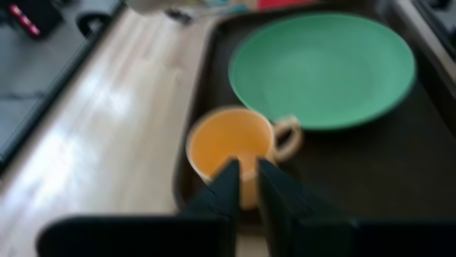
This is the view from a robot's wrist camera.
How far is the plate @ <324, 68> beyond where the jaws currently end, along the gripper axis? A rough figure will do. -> About 302 millimetres along the axis.
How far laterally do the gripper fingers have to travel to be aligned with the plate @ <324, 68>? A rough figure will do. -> Probably 147 millimetres to the right.
